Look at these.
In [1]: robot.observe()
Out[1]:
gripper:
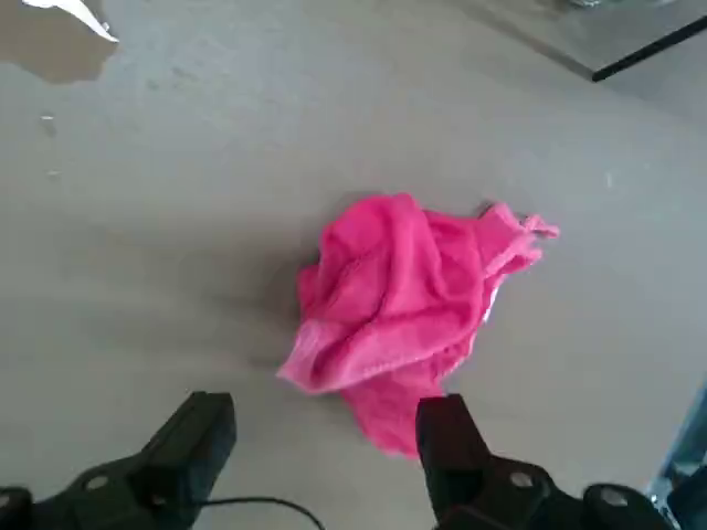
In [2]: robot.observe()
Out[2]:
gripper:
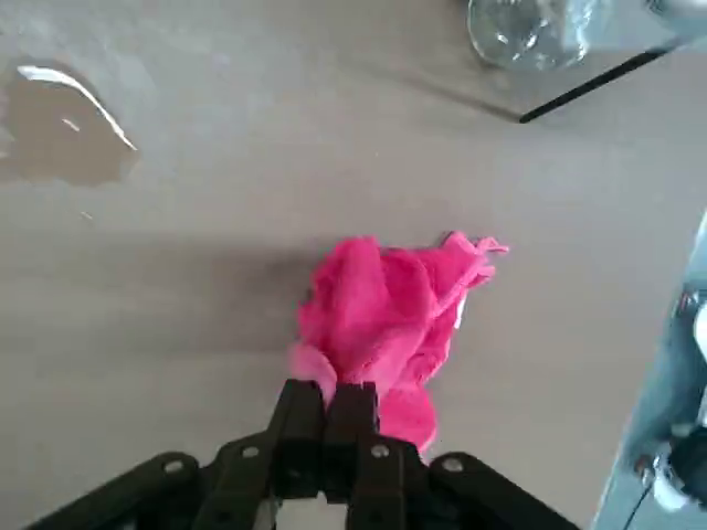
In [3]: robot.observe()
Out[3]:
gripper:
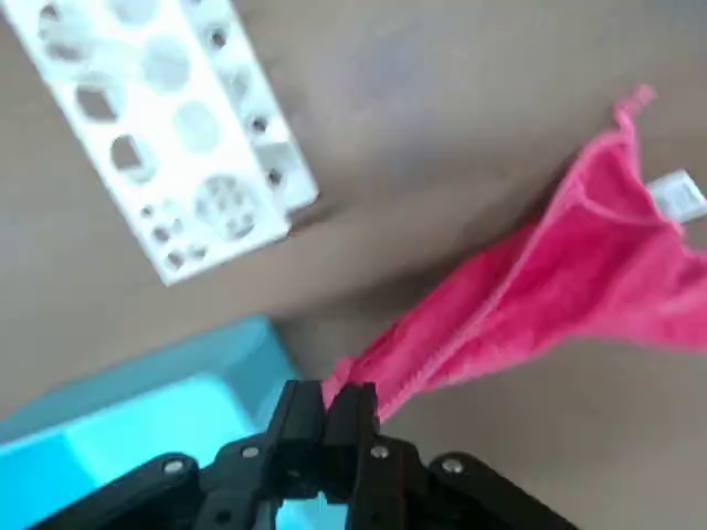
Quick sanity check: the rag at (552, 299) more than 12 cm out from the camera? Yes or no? yes
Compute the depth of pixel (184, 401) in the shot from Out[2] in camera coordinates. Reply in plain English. Measured from the camera, pixel (184, 401) in the shot from Out[2] is 26.8 cm away.
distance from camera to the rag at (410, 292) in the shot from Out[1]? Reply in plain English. The rag at (410, 292) in the shot from Out[1] lies at roughly 20.7 cm from the camera.
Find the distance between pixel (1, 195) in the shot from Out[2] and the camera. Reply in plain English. The camera depth at pixel (1, 195) in the shot from Out[2] is 21.5 cm.
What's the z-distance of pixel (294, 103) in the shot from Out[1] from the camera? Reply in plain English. The z-distance from the camera to pixel (294, 103) in the shot from Out[1] is 20.7 cm.
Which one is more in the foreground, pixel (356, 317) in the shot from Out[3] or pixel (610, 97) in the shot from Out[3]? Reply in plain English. Of pixel (610, 97) in the shot from Out[3] and pixel (356, 317) in the shot from Out[3], the one nearer the lens is pixel (610, 97) in the shot from Out[3].
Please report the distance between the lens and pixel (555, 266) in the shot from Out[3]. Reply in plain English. From the lens, pixel (555, 266) in the shot from Out[3] is about 29.1 cm away.
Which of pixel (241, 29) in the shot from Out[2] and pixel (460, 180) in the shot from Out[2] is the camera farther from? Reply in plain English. Between pixel (241, 29) in the shot from Out[2] and pixel (460, 180) in the shot from Out[2], the more distant from the lens is pixel (460, 180) in the shot from Out[2].
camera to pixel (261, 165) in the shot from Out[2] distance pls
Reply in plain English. From the lens, pixel (261, 165) in the shot from Out[2] is about 25.0 cm away.
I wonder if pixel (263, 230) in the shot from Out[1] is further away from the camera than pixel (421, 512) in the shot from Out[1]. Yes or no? no
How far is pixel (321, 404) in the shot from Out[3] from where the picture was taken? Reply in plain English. The estimated depth of pixel (321, 404) in the shot from Out[3] from the camera is 12.9 cm.
